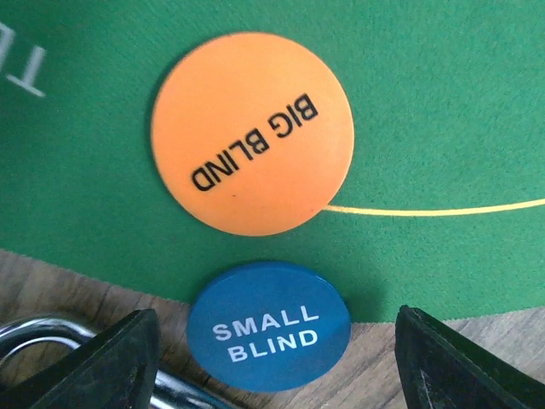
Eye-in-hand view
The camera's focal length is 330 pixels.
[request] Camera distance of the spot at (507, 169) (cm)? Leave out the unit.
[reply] 9.1
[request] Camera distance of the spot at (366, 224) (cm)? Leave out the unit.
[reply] 9.4
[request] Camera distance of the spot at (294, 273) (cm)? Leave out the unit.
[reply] 9.3
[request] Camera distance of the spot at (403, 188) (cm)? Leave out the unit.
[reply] 9.1
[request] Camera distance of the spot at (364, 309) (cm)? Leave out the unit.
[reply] 10.3
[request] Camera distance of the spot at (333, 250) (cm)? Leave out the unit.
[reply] 9.6
